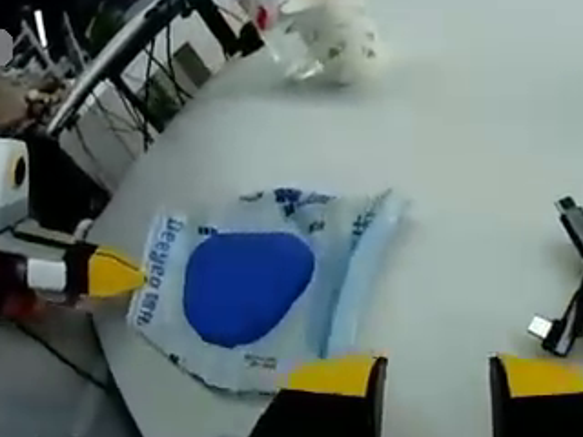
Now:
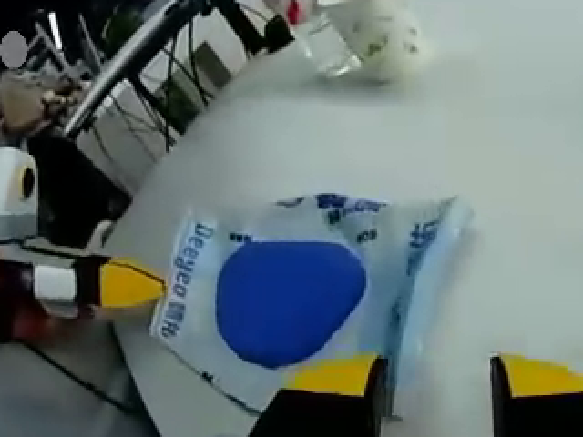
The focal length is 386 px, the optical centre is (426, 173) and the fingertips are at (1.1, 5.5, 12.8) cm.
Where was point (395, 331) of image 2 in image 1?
[333, 312]
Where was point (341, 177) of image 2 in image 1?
[299, 173]
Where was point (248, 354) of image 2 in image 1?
[210, 336]
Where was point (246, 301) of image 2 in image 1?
[210, 288]
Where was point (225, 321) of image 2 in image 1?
[191, 307]
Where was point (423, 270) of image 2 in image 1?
[357, 256]
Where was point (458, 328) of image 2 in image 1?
[393, 310]
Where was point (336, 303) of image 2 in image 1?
[286, 288]
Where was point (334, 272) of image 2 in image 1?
[286, 259]
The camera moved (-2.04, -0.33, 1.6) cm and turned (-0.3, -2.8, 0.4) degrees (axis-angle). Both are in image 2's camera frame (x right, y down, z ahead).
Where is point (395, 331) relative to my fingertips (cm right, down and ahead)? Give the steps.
Match in image 1: (333, 312)
Lens distortion: too large to triangulate
Depth ~ 15.4 cm
Right of the camera ~ -1.3 cm
Down from the camera ~ 6.7 cm
Offset = (right, down, depth) - fingertips = (-1.3, 6.7, 15.4) - (1.1, 5.5, 12.8) = (-2.4, 1.2, 2.6) cm
If I closed now, would that point be between the fingertips? no
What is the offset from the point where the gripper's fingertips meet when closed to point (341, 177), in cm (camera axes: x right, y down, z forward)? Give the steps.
Match in image 1: (299, 173)
Lens distortion: too large to triangulate
Depth ~ 24.8 cm
Right of the camera = (x - centre x) * depth / focal length = (341 - 426) * 24.8 / 386 = -5.5 cm
Down from the camera = (y - centre y) * depth / focal length = (177 - 173) * 24.8 / 386 = 0.3 cm
Offset = (right, down, depth) - fingertips = (-5.5, 0.3, 24.8) - (1.1, 5.5, 12.8) = (-6.6, -5.2, 12.0) cm
If I closed now, would that point be between the fingertips? no
